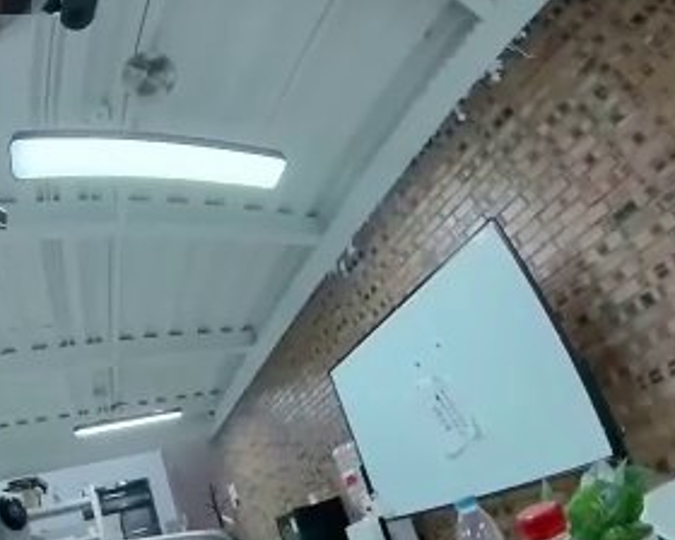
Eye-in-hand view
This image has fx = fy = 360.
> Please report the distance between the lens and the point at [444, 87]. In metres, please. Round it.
Maybe 1.93 metres.
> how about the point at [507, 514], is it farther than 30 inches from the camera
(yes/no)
yes
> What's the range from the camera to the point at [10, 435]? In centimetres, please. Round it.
About 311 centimetres.
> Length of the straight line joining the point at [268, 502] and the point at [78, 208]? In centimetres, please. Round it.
324 centimetres or so.
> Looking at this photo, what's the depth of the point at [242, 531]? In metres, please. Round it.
Approximately 3.91 metres.
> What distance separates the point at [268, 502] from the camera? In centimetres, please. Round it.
Estimated at 326 centimetres.
